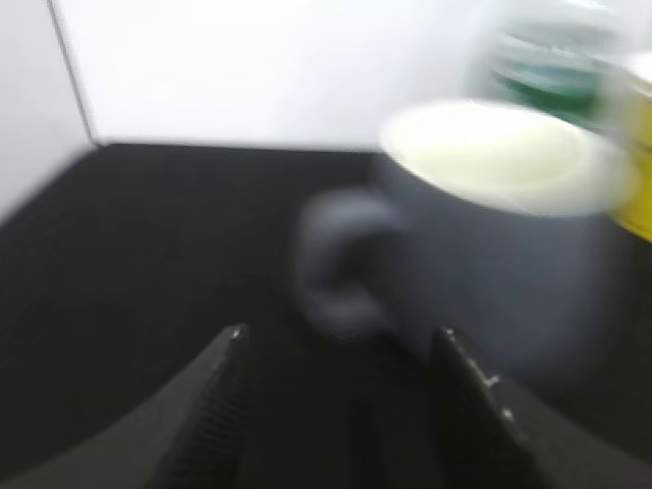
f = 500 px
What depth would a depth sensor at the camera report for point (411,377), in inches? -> Looks like 7.4 inches.
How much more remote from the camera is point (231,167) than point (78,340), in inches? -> Roughly 5.0 inches.
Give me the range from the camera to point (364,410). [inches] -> It's about 7.0 inches away.
